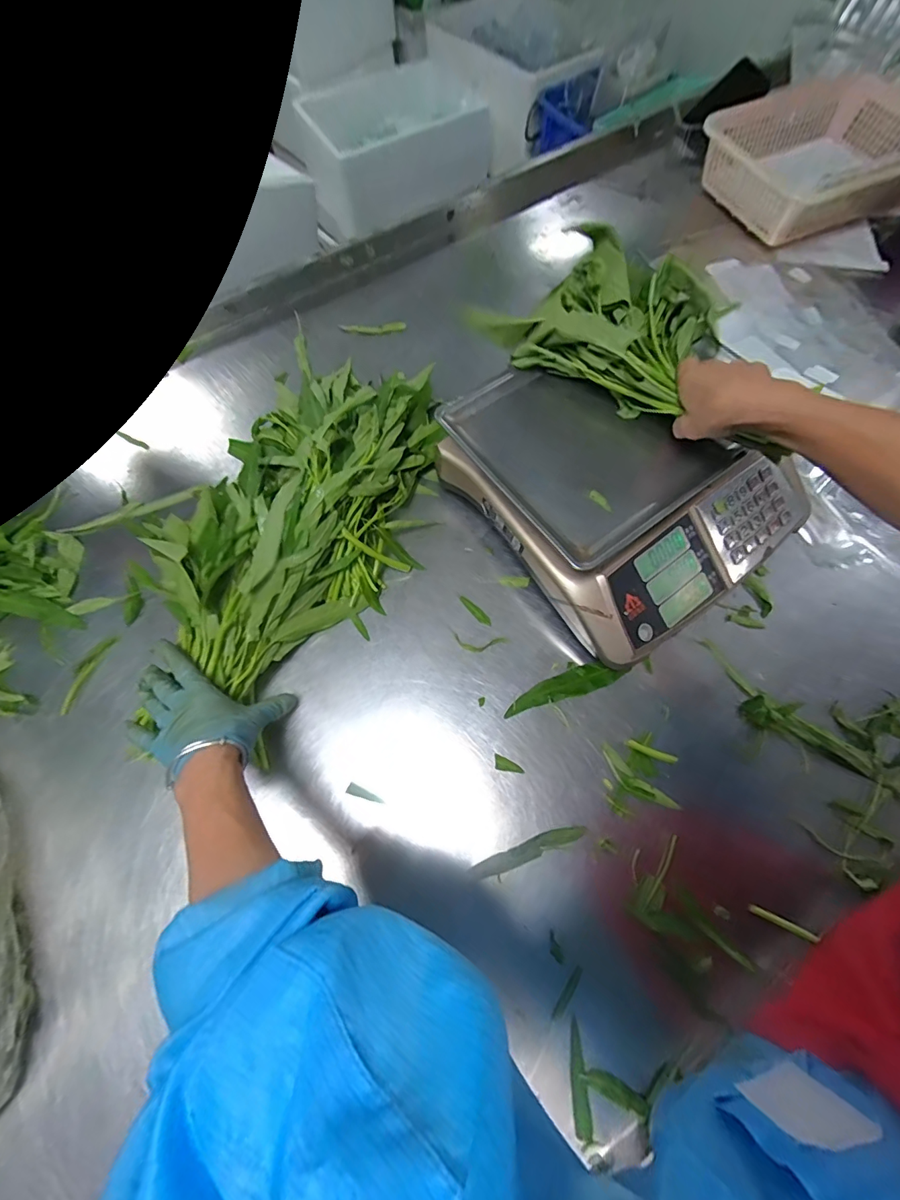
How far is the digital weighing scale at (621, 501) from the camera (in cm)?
53.6
